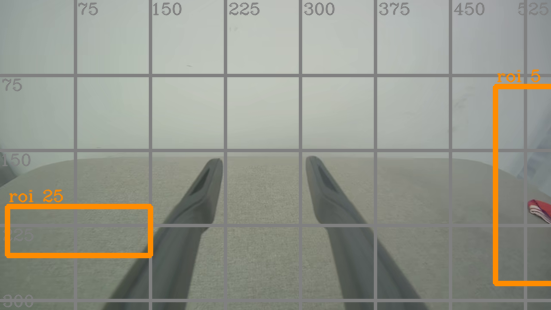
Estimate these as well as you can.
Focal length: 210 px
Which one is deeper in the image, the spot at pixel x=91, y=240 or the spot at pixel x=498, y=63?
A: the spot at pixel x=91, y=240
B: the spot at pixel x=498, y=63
B
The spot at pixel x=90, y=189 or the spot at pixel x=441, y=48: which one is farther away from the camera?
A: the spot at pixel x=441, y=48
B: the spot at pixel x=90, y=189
A
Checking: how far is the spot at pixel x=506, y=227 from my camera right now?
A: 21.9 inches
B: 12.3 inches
B
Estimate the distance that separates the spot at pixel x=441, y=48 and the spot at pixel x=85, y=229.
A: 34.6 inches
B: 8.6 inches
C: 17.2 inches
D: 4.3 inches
A
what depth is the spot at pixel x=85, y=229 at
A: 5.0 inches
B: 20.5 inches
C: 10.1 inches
C
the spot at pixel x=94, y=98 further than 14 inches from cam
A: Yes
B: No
A
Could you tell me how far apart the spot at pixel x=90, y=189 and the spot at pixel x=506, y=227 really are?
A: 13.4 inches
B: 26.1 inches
B
